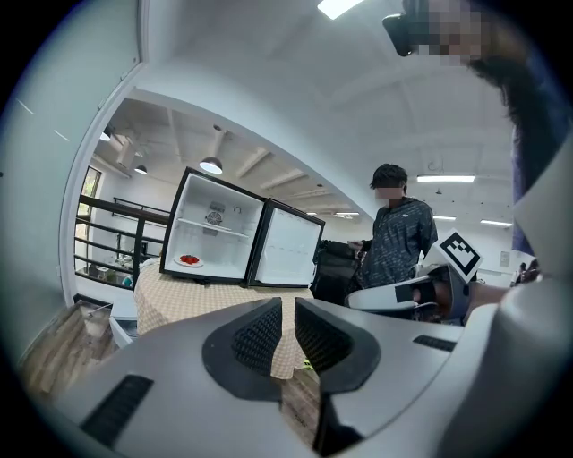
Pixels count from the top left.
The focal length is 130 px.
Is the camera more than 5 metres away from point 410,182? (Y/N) N
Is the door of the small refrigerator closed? No, the door of the small refrigerator is open.
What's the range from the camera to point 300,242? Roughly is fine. Roughly 0.8 metres from the viewpoint.
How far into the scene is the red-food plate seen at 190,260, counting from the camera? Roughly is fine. It's 0.6 metres away.
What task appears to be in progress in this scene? Handling food in a small refrigerator
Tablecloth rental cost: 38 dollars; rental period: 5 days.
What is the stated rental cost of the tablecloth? The stated rental cost of the tablecloth is 38 dollars.
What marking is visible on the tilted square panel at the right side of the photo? It bears a black-and-white square fiducial pattern.
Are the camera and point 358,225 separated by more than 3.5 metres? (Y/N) Y
